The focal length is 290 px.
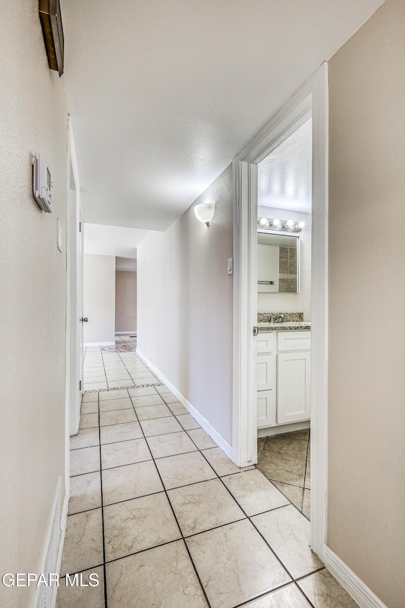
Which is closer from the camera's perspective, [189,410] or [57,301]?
[57,301]

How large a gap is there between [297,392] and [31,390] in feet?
7.20

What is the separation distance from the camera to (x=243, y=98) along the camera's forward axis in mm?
1427

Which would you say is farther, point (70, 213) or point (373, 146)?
point (70, 213)

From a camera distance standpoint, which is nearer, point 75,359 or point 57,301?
point 57,301

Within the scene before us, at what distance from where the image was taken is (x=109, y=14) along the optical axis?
1.02m

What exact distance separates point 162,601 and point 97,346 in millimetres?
6713

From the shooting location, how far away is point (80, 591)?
3.62 feet

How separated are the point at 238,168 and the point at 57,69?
121cm

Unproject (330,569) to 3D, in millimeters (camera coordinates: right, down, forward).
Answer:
(521, 1078, 1171)

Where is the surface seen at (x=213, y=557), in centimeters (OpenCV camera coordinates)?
(5, 110, 125)

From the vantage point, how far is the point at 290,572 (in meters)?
1.18

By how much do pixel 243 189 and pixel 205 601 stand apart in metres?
2.09

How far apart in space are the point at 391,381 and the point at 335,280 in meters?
0.42

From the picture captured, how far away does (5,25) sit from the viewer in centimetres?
51

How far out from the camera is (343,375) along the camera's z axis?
3.72ft

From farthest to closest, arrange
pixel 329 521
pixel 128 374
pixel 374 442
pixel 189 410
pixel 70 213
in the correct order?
pixel 128 374, pixel 189 410, pixel 70 213, pixel 329 521, pixel 374 442

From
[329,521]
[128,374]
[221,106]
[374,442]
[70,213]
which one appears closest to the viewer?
[374,442]

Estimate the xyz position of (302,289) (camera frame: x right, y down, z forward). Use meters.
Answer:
(1.12, -0.17, 3.22)

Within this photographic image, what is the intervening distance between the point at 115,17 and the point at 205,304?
1.84 meters

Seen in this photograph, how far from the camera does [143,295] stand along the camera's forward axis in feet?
18.3

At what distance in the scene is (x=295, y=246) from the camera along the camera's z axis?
3242 mm

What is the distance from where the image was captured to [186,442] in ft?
7.45
